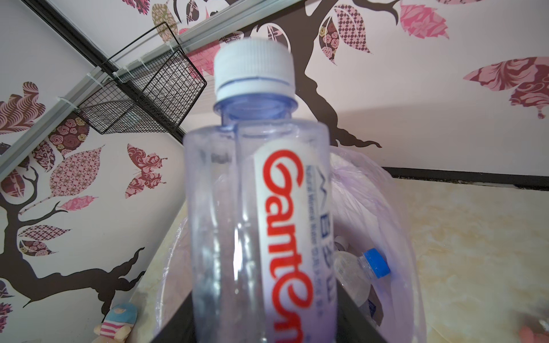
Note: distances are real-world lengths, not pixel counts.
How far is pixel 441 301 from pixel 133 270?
876 mm

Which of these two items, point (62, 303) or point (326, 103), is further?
point (62, 303)

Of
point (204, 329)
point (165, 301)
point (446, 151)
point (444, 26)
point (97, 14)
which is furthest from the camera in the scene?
point (97, 14)

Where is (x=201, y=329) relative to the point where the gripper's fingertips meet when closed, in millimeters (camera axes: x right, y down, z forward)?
(-22, -1, -33)

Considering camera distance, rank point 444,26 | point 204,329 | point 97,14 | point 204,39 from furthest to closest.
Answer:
point 97,14 > point 204,39 > point 444,26 > point 204,329

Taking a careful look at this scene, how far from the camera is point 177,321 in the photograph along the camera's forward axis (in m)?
0.06

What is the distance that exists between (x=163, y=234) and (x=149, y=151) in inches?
12.45

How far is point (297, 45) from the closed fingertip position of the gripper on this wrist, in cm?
37.4

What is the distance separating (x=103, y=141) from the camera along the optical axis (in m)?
0.60

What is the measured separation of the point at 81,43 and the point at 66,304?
0.69m

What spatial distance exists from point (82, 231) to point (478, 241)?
0.96 m

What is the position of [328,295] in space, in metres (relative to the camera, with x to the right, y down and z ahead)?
(0.019, 0.039, 0.062)

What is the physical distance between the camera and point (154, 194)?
2.429 feet

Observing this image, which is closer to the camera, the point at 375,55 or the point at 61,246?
the point at 375,55

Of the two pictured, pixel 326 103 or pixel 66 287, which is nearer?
pixel 326 103

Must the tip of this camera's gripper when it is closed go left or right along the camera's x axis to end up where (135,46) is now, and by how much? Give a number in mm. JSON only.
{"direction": "left", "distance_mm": 333}

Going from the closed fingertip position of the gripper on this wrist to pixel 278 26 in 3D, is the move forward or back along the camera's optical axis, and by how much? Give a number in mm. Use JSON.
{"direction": "forward", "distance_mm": 247}

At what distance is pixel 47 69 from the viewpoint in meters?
0.50

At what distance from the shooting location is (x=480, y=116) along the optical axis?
0.34 meters

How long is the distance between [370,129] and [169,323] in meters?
0.49

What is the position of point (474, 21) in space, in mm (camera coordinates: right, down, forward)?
(280, -181, 259)

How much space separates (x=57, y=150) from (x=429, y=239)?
3.012ft

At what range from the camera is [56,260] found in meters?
0.54

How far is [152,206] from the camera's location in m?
0.74

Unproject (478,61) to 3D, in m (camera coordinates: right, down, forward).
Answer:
(0.317, -0.144, 0.287)

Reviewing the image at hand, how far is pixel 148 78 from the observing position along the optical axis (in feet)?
1.73

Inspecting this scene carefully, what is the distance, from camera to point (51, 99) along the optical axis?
506 mm
